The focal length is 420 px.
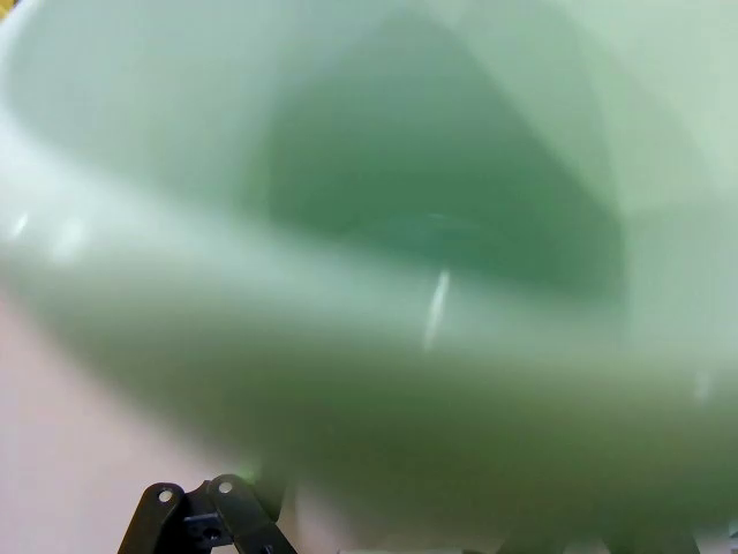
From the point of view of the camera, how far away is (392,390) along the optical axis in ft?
0.396

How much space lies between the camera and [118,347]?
12.4cm

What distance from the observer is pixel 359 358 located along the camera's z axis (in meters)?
0.125

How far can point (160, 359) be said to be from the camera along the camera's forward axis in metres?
0.123

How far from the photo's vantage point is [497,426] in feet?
0.382

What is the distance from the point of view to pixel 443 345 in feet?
0.414

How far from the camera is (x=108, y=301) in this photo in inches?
5.08

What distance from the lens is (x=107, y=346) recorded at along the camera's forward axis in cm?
12.4

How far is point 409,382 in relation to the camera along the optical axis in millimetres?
122
